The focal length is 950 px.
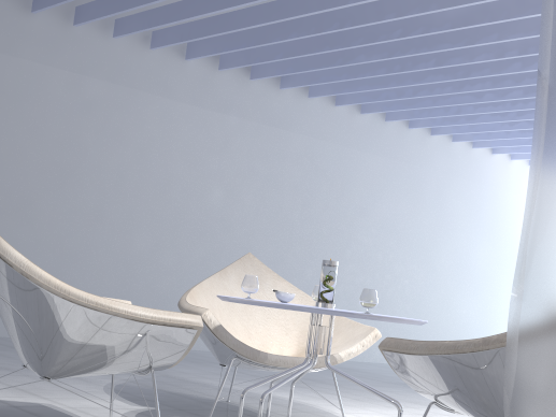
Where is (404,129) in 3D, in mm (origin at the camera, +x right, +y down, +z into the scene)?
(1320, -819, 9918)

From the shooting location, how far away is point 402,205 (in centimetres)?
991

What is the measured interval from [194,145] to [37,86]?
148cm

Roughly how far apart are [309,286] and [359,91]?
1921 mm

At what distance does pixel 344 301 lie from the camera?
9401mm

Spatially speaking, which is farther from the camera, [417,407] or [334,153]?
[334,153]

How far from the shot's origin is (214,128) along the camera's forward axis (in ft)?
27.6

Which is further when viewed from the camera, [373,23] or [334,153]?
[334,153]

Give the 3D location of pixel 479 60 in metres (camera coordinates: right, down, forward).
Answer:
(1.48, -1.09, 7.05)

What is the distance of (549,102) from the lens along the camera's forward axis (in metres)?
1.47

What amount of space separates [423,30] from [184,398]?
10.5 feet

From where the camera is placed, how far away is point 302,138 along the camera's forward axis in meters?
9.04

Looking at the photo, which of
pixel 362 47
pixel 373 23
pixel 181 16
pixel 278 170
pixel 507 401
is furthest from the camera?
pixel 278 170

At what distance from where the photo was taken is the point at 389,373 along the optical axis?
328 inches

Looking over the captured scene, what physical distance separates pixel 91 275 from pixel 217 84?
2036 mm

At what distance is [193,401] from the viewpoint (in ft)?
15.1

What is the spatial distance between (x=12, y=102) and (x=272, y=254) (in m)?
2.78

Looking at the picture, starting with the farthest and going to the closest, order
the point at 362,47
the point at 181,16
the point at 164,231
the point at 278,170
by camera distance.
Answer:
the point at 278,170 > the point at 164,231 > the point at 362,47 > the point at 181,16

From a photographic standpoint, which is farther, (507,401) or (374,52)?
(374,52)

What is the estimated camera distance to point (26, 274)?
2.85 meters

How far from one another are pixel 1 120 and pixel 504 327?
640 centimetres

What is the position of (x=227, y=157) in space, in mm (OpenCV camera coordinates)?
(-446, -450, 8492)

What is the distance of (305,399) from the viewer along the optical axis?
17.5 feet
